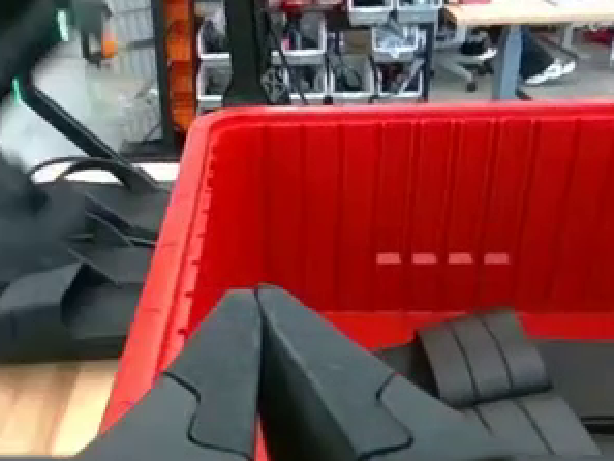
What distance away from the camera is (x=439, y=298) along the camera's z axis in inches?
25.77

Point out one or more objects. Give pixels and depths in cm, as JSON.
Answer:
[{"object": "cluttered workbench", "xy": [598, 3], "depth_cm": 243.4}]

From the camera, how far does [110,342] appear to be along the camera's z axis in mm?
576

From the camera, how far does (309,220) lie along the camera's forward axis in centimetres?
61.5

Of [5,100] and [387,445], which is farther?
[5,100]

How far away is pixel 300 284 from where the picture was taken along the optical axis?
2.118ft

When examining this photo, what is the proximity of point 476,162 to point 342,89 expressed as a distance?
2055mm

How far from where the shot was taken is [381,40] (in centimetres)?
240.1

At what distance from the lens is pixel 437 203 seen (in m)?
0.612

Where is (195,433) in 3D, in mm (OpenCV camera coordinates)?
(-10, 18, 60)

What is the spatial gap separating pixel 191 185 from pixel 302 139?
0.162 meters

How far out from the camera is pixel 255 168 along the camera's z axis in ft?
1.927

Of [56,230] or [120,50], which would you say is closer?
[56,230]

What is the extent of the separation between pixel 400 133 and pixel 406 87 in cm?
196.2

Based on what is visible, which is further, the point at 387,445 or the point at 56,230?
the point at 56,230

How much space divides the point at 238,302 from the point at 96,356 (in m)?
0.523

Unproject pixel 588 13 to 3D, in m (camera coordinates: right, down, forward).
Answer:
(0.896, -0.708, 2.327)

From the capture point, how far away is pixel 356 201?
1.994 ft
